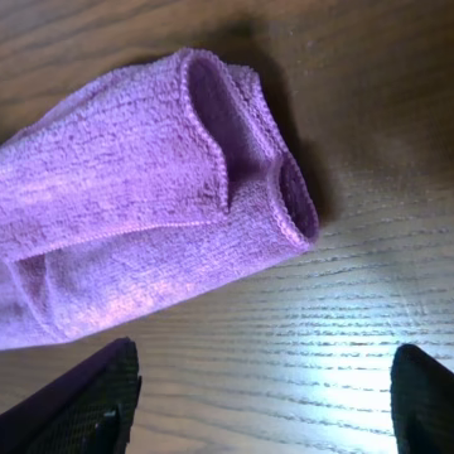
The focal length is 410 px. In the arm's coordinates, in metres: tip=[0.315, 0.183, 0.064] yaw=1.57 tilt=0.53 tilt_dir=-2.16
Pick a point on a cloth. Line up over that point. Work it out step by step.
Cloth: pixel (136, 202)
Where the gripper would land: (349, 288)
Error right in the image ~ -0.082 m
Error up in the image ~ 0.033 m
Image right, in the arm's axes = (cos(yaw), sin(yaw)) = (cos(1.57), sin(1.57)) = (0.001, 1.000)
Image up, in the arm's axes = (-sin(yaw), cos(yaw)) = (-1.000, 0.001)
Move = error right * image right + error up * image up = -0.082 * (0.001, 1.000) + 0.033 * (-1.000, 0.001) = (-0.033, -0.082) m
Target = tip + move = (0.315, 0.183) + (-0.033, -0.082) = (0.282, 0.101) m
Length of the move = sqrt((-0.033)**2 + (-0.082)**2) = 0.088 m
Lined up before moving (within 0.02 m)? 0.088 >= 0.02, so no
